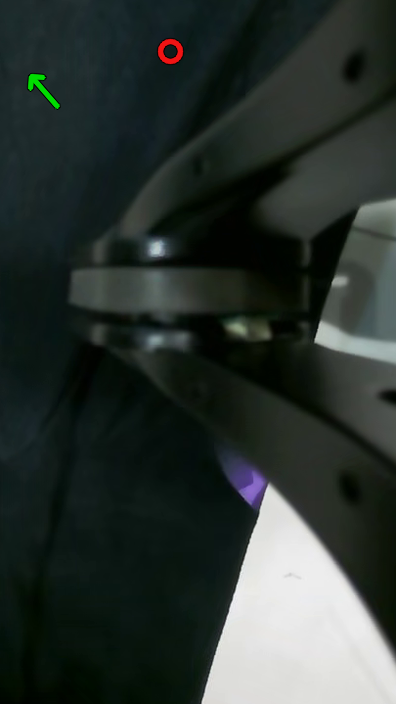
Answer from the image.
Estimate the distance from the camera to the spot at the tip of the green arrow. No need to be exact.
17 cm.
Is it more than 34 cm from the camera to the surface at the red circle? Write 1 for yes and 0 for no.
0
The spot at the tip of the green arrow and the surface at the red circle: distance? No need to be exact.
5 cm.
